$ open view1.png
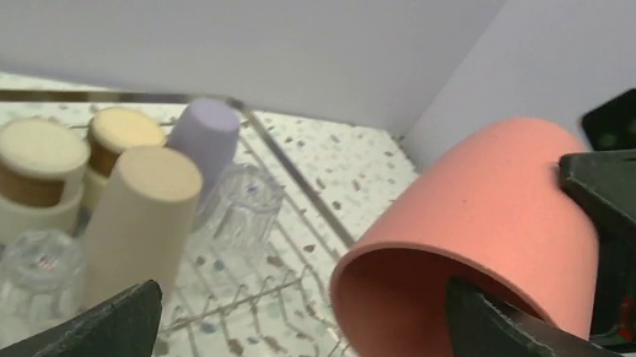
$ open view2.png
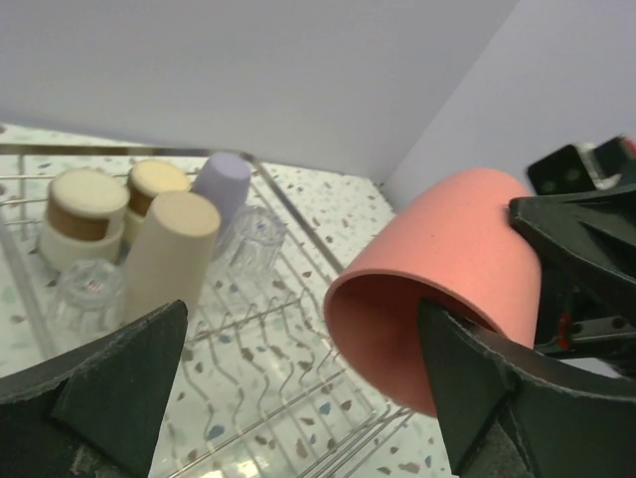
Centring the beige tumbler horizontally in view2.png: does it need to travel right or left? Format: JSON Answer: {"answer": "right"}
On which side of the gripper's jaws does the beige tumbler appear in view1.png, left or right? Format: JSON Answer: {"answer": "left"}
